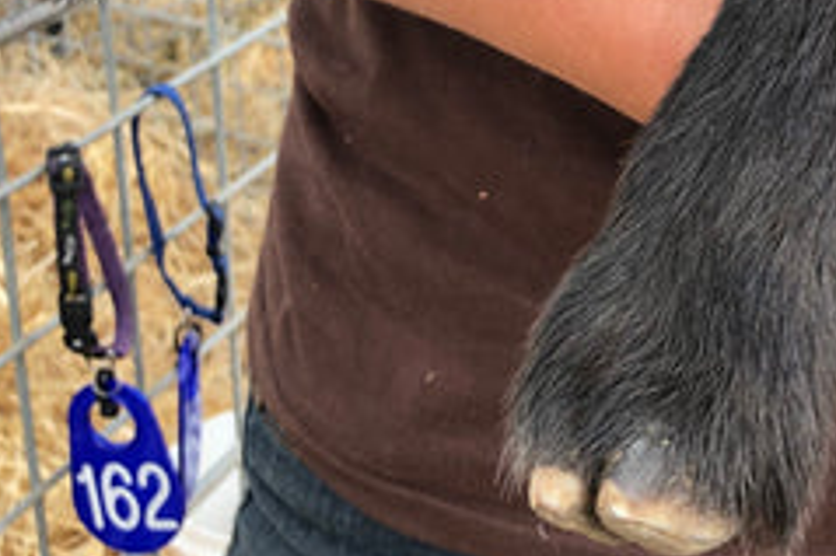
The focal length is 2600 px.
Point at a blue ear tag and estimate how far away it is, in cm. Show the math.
Pixel: (127, 470)
Opposite edges: (113, 382), (141, 550)
Size in the image = √((141 - 113)² + (550 - 382)²) = 170 px
True size ≈ 6.0 cm
Distance from the camera = focal length × true size / size in the image = 2600 × 6.0 / 170 = 91.8 cm
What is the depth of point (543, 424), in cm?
50.2
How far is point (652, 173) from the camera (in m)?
0.521
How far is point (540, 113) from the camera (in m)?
0.636
